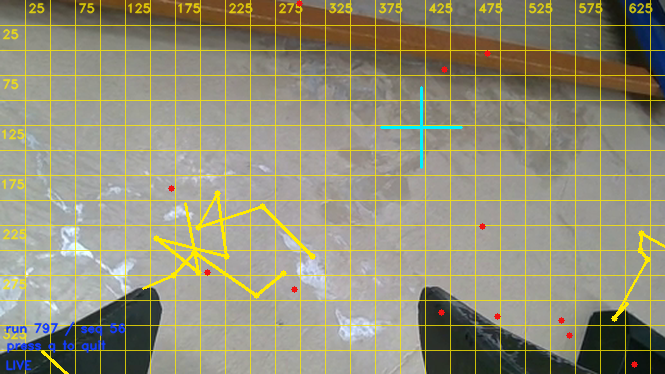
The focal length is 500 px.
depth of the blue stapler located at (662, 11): 356 mm
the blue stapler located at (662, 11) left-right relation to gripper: right
